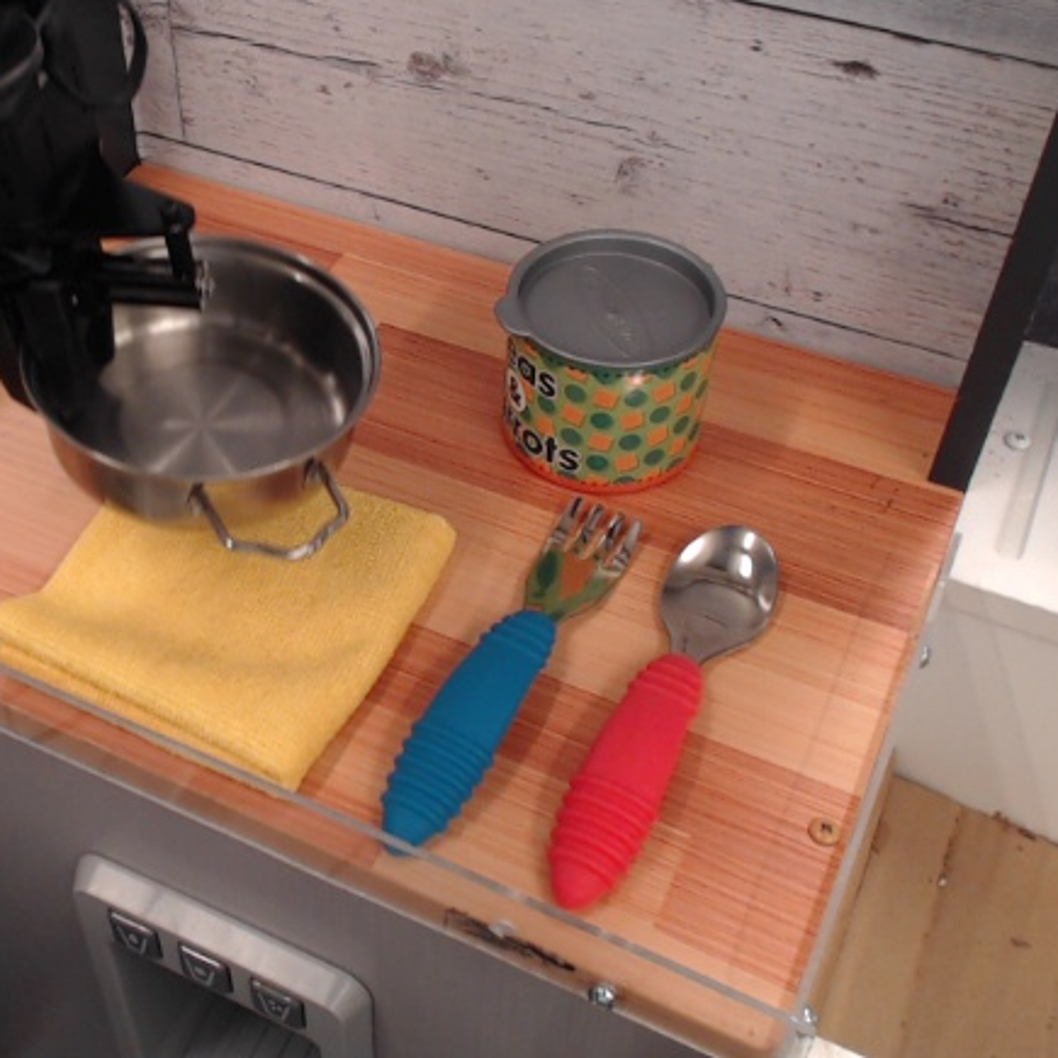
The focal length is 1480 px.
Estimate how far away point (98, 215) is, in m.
0.388
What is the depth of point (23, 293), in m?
0.413
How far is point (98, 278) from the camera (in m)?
0.402
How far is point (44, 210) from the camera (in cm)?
38.7
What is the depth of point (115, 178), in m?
0.400
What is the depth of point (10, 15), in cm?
36.2
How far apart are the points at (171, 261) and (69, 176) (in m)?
0.037
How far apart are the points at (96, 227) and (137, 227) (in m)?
0.011
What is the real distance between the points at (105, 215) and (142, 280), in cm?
2.1
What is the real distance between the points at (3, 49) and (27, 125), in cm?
2.2
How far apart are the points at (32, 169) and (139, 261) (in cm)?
4.0
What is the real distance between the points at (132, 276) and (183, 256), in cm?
1.6
